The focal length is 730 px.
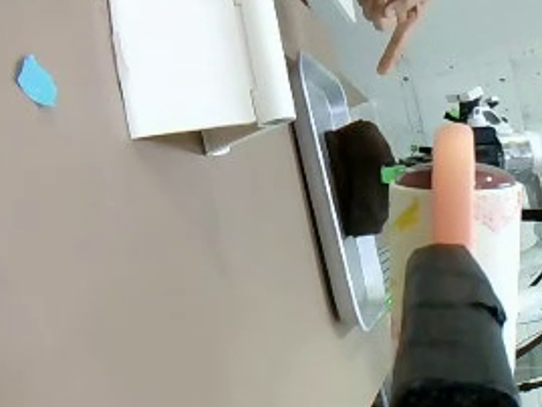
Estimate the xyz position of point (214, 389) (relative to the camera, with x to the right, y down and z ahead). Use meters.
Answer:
(-0.040, 0.125, 0.486)

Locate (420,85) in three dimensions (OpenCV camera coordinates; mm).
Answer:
(824, -678, 4049)

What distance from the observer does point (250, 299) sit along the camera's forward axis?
1.985ft

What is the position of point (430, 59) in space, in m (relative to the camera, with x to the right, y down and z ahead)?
(0.874, -0.827, 4.020)

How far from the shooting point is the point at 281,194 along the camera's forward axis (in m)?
0.759

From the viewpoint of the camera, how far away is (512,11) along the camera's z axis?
3.825 metres

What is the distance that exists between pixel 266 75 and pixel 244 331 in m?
0.205

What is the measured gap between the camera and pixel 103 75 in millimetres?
431

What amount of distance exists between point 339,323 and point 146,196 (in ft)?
1.613

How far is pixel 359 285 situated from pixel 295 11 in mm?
412

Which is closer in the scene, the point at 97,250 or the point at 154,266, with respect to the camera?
the point at 97,250

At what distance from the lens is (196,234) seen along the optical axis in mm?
522

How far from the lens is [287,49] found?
3.096 feet

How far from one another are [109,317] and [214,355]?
13.8 cm

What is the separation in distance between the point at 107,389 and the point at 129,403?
0.022m

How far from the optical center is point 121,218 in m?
0.418

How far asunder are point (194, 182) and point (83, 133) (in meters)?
0.155

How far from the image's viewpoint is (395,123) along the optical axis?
4.111 meters

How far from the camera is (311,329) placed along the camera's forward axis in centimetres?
75.4
